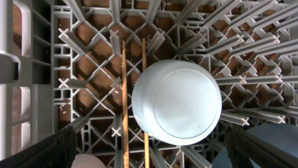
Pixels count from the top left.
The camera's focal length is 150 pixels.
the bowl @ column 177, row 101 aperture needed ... 113 millimetres
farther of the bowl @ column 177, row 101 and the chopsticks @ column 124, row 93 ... the chopsticks
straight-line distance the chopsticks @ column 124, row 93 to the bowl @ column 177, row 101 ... 93 millimetres
